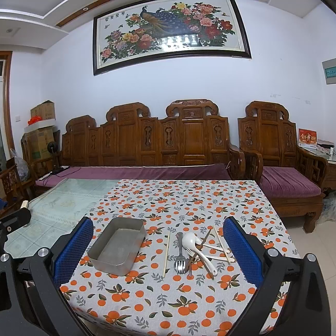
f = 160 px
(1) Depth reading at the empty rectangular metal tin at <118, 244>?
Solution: 465 mm
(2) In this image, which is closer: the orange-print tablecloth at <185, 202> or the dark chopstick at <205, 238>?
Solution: the dark chopstick
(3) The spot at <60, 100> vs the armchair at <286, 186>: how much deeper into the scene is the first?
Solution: 882 mm
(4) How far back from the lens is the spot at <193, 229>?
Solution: 527 mm
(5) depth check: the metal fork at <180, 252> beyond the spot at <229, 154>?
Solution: nope
